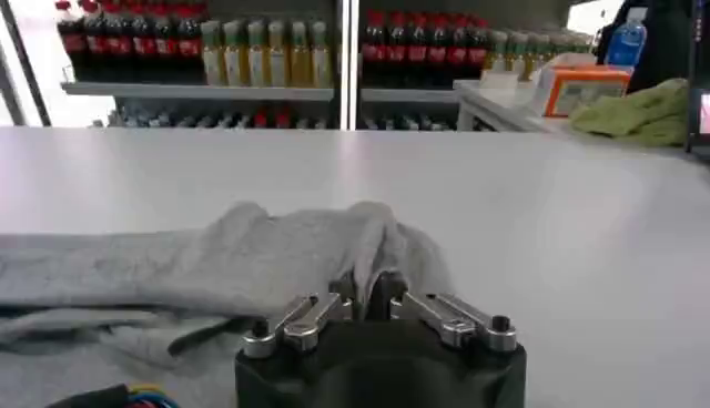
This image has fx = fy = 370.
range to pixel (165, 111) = 1437 mm
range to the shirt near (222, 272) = 252 mm
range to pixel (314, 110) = 1476 mm
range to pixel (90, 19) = 1141 mm
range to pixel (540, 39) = 1267 mm
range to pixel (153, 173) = 403 mm
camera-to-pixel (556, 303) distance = 247 mm
